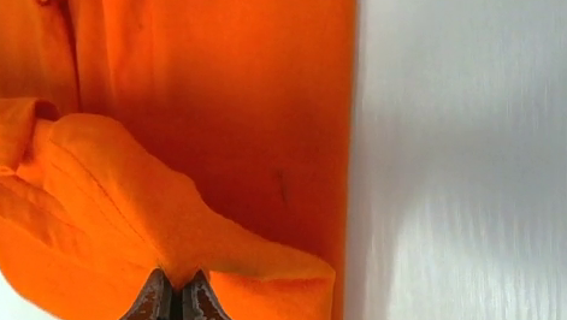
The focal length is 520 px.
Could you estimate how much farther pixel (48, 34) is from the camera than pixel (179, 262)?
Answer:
Pixel (48, 34) is 4 inches farther back.
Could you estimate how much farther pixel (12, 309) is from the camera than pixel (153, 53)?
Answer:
Pixel (12, 309) is 6 inches farther back.
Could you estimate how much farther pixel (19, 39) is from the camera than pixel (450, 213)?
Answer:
Pixel (19, 39) is 4 inches farther back.
